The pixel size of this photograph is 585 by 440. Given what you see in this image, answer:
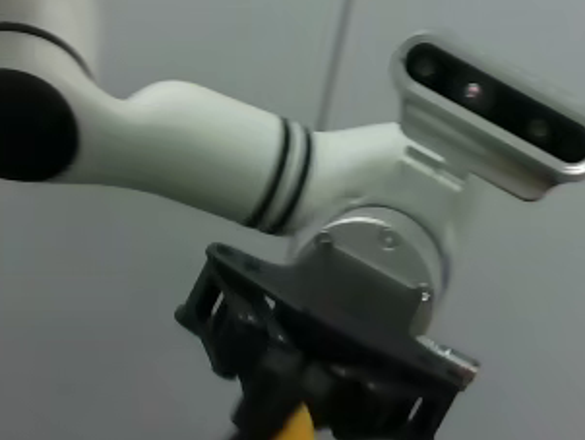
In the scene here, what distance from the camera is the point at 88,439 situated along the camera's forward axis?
0.834m

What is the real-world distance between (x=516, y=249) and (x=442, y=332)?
8.4 centimetres

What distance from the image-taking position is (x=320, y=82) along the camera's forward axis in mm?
815

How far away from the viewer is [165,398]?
2.755 ft

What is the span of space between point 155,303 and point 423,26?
26.9cm

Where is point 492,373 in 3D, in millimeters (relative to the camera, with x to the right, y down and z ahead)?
(154, 118, 896)

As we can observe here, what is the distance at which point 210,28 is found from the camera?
0.790m

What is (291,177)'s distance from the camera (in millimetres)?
527

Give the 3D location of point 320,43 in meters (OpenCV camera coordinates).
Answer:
(0.019, -0.122, 0.809)

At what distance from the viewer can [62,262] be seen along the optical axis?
801 millimetres

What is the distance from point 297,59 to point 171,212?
136 millimetres

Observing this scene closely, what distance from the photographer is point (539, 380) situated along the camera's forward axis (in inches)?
35.68

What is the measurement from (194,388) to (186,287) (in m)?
0.075

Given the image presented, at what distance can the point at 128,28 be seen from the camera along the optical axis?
0.779 metres

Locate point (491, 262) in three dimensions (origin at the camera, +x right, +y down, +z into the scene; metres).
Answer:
(0.149, 0.032, 0.873)

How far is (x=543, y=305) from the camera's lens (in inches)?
35.11
